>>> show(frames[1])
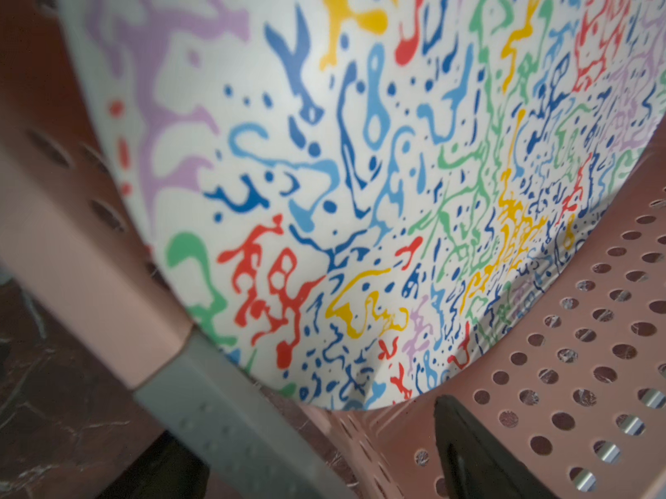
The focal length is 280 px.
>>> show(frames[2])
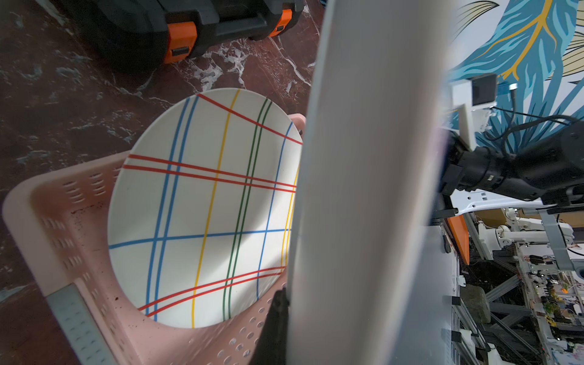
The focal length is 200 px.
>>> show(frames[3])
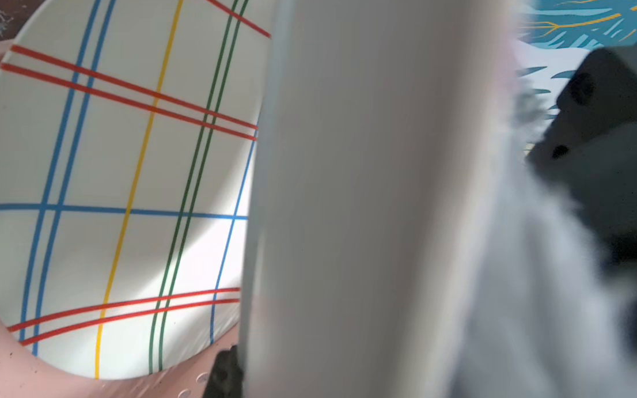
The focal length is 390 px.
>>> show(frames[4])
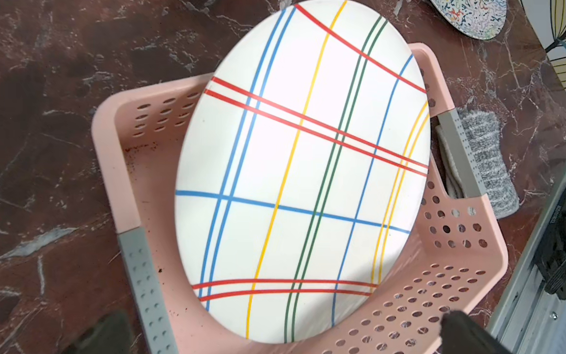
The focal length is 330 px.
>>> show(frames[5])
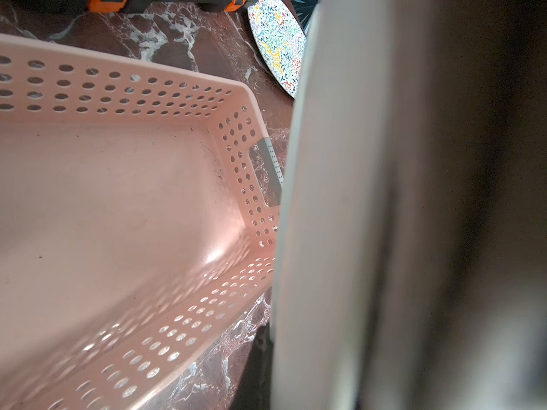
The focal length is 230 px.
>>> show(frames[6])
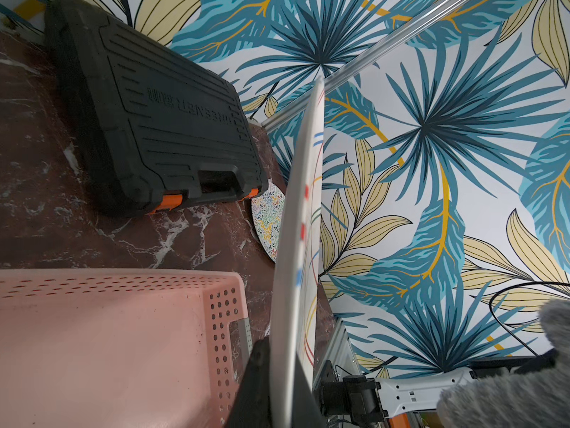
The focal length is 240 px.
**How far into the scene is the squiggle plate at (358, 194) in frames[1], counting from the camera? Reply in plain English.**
That's 7.5 centimetres.

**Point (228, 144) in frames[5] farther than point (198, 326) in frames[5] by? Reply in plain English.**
Depth difference is 11.8 centimetres.

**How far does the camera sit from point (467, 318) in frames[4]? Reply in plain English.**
About 9.1 centimetres from the camera.

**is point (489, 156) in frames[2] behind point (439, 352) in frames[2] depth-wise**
no

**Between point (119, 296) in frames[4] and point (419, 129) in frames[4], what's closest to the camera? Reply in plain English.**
Point (119, 296) in frames[4], I think.

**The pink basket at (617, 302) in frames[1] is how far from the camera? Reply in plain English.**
The depth is 16.0 centimetres.

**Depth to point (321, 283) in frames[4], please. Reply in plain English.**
I'd say 29.4 centimetres.

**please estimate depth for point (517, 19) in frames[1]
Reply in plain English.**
The depth is 8.9 centimetres.

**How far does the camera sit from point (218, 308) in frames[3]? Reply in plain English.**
Maybe 29.8 centimetres.

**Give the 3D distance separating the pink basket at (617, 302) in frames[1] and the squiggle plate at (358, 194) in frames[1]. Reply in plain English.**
Best guess: 17.7 centimetres.

